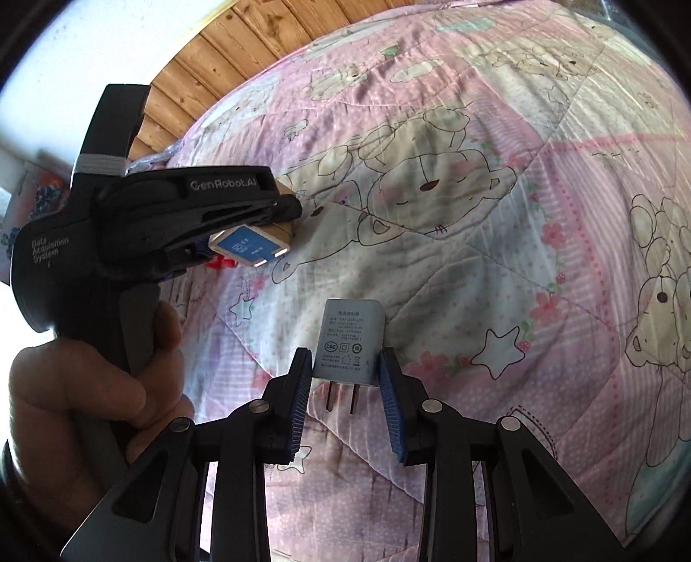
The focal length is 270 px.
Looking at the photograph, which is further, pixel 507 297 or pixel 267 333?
pixel 267 333

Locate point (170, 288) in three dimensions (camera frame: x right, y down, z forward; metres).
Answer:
(-0.212, 0.003, 0.281)

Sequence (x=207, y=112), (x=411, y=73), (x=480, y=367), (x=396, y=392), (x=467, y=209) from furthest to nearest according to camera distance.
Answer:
(x=207, y=112) → (x=411, y=73) → (x=467, y=209) → (x=480, y=367) → (x=396, y=392)

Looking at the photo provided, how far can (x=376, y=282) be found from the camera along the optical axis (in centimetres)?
15.4

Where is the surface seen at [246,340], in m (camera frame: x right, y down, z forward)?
(-0.072, 0.041, 0.188)

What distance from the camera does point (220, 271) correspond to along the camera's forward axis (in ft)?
0.774

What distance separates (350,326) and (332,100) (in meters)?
0.275

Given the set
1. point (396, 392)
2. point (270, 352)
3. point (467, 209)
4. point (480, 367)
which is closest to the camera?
point (396, 392)

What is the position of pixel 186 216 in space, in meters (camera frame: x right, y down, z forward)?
(-0.058, -0.026, 0.084)

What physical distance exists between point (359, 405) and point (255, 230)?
123 mm

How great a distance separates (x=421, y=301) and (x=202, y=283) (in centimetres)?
21.5

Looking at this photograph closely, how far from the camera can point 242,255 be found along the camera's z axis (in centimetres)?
18.2

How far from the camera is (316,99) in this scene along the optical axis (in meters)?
0.283

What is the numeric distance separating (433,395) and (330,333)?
0.061 m

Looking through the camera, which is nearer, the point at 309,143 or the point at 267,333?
the point at 267,333

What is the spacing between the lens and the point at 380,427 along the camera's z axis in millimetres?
123

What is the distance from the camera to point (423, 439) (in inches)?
2.63

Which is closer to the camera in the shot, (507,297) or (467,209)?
(507,297)

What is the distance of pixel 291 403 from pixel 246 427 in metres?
0.018

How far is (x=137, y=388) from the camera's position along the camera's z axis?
0.246 feet

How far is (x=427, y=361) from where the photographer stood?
124 mm

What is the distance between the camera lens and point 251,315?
194 millimetres

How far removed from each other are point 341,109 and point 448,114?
0.405 feet
